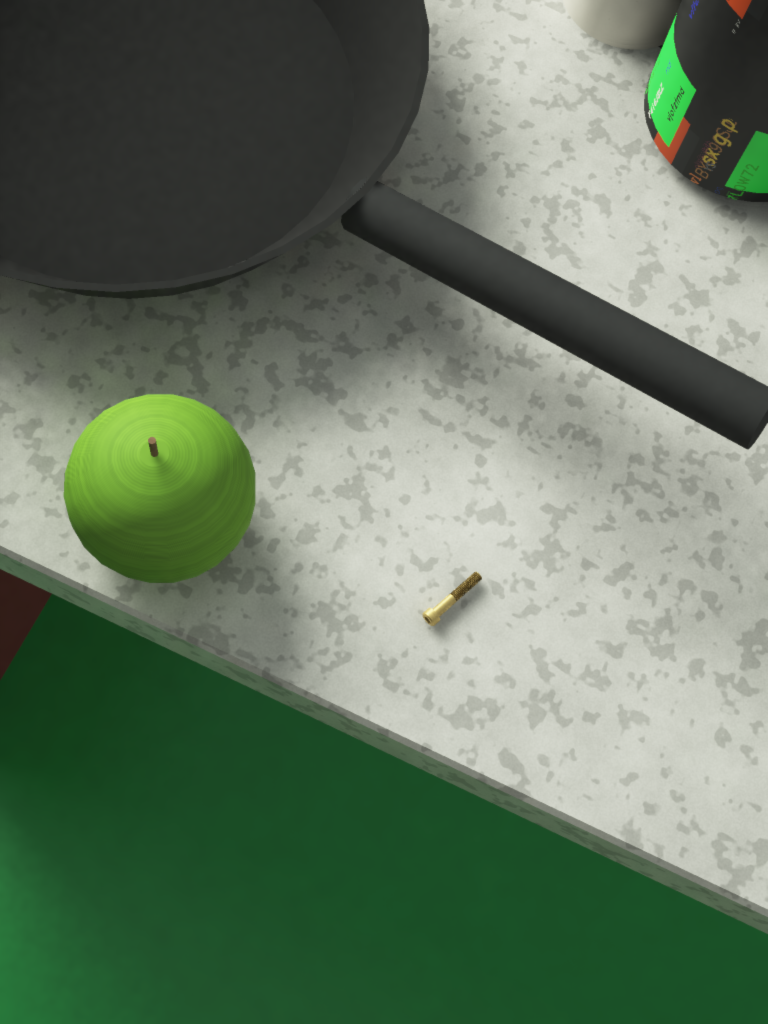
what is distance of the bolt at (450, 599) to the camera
It's roughly 45.4 centimetres from the lens.

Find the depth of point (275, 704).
Close to 130.6 centimetres.

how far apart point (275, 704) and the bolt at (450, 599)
It comes to 87.9 centimetres.

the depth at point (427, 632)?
I'd estimate 45.4 centimetres.

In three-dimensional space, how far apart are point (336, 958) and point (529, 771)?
Around 86.0 centimetres.

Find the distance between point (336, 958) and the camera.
It's 122.2 centimetres away.

